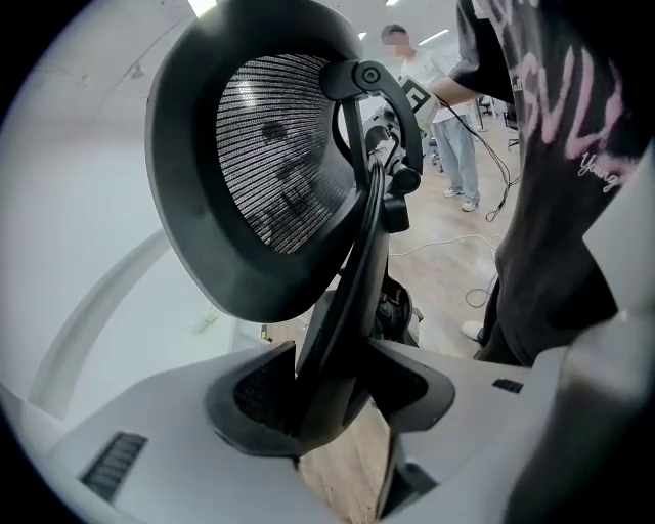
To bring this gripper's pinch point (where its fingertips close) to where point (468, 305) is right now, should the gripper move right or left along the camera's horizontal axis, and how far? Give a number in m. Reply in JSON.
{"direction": "right", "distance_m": 0.901}

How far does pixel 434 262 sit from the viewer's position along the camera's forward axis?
1.124 meters

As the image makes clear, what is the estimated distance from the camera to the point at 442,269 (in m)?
1.044

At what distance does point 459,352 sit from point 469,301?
34.1 cm

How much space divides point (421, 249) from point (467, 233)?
0.445 meters

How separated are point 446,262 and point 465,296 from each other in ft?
1.055

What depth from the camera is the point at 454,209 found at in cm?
131.4

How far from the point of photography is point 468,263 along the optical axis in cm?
93.7

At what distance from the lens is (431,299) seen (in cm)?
96.8

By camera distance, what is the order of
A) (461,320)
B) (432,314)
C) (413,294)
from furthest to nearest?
(413,294) > (432,314) > (461,320)

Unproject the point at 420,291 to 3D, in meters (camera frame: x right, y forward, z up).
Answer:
(0.690, 1.056, -0.225)

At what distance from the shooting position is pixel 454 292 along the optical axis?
0.889 meters

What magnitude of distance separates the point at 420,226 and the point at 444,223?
0.817 ft

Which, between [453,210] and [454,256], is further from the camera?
[453,210]

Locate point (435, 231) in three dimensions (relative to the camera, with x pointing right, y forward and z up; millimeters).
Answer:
(1026, 1299, 285)

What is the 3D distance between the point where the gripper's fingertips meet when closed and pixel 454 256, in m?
1.375

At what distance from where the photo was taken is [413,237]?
1406 millimetres

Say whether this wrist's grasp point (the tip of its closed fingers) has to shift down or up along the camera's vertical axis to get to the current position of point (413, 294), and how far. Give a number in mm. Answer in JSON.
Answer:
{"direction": "down", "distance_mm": 196}

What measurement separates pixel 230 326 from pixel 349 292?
82.5 centimetres

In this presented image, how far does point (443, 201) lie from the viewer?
147.7 cm

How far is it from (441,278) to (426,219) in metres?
0.766

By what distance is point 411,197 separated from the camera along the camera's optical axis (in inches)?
72.99

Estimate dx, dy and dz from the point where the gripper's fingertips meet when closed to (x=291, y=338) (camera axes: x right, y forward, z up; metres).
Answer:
(-0.398, 1.383, -0.751)

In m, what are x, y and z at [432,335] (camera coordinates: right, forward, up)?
(0.661, 0.821, -0.471)

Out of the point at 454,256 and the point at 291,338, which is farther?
the point at 291,338

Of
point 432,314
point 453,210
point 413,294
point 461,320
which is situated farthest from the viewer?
point 453,210
